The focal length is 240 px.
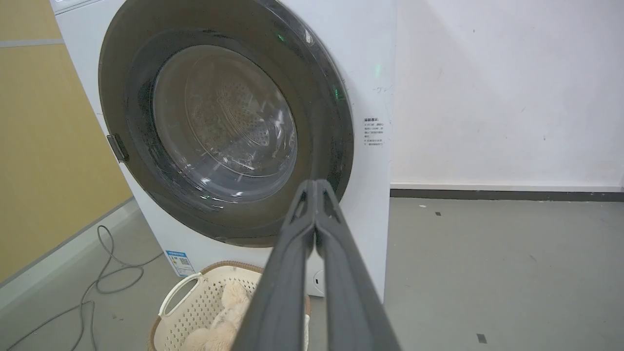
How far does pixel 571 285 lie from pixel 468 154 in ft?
1.524

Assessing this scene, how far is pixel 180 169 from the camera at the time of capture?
0.523 meters

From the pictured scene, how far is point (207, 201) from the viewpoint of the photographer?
20.52 inches

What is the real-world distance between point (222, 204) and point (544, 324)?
0.776 meters

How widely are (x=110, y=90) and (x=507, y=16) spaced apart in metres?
0.994

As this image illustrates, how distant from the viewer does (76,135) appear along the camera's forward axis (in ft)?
2.944

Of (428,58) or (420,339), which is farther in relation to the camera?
(428,58)

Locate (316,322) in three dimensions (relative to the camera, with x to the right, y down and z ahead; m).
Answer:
(0.015, 0.367, 0.584)

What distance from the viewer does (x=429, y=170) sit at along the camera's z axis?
90.7 cm

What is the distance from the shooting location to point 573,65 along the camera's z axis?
65.8 cm

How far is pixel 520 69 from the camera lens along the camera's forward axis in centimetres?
69.6

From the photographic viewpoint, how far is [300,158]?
41.5 centimetres

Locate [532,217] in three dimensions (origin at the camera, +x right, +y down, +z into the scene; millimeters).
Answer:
(776, 152, 806)

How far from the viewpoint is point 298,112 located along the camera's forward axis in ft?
1.228

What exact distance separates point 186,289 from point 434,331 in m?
0.576

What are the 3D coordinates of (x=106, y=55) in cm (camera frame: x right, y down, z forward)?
(-34.6, -20.2, 38.9)

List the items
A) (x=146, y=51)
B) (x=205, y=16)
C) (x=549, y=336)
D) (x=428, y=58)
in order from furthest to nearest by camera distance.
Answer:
(x=428, y=58), (x=549, y=336), (x=146, y=51), (x=205, y=16)

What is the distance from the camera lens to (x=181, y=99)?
46.6 cm

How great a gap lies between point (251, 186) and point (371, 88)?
323 millimetres

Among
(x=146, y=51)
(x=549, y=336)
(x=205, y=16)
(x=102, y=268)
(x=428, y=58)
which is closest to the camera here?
(x=205, y=16)

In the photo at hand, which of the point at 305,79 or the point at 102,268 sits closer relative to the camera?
the point at 305,79

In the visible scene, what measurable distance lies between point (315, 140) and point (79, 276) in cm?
103.1

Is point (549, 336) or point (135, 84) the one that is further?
point (549, 336)
